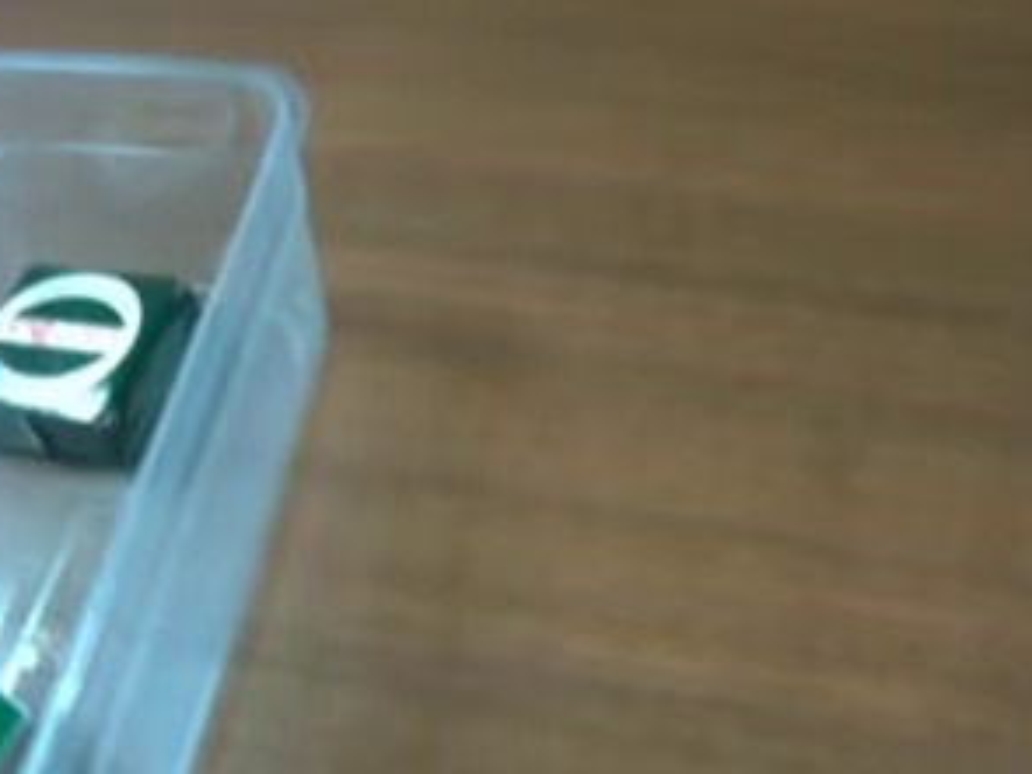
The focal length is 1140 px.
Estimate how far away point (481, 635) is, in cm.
34.2
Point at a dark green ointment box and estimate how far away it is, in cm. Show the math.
Location: (54, 397)
Edge pixels: (51, 460), (85, 271)
Span in pixels = sqrt((85 - 51)^2 + (460 - 271)^2) = 192 px
Actual span: about 6.7 cm
Depth = focal length * actual span / span in pixels = 1140 * 6.7 / 192 = 39.8 cm
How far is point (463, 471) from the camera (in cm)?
37.7
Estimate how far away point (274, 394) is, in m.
0.36
